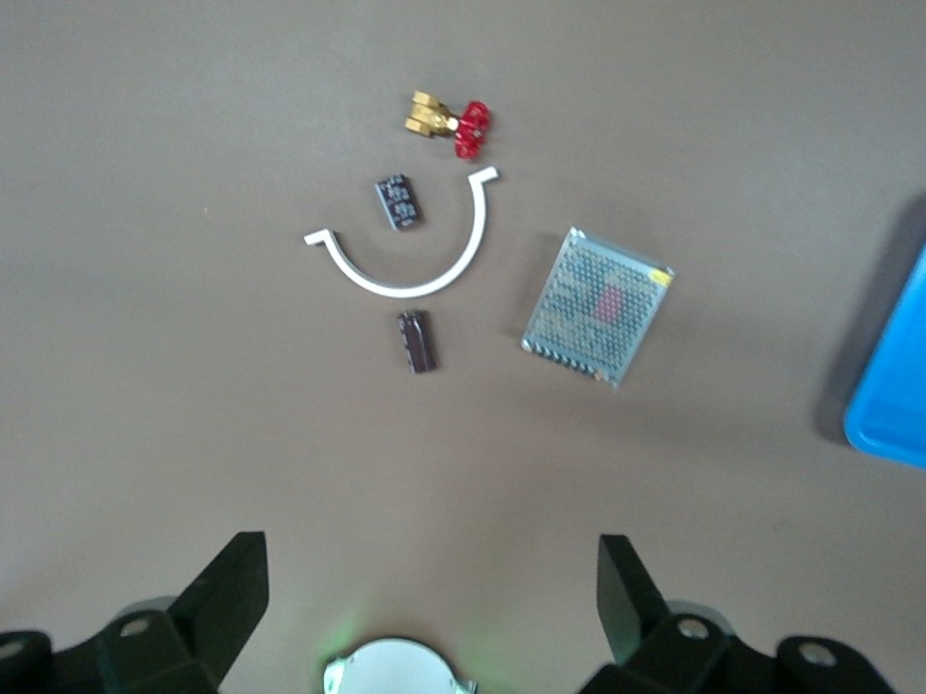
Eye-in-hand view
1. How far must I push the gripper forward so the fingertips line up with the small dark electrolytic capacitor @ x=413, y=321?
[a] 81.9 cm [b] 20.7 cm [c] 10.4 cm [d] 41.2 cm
d
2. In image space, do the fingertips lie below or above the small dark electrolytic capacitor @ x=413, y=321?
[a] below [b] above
a
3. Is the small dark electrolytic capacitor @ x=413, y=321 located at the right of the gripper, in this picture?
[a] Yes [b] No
b
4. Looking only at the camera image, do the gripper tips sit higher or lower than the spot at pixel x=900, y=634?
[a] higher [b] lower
a
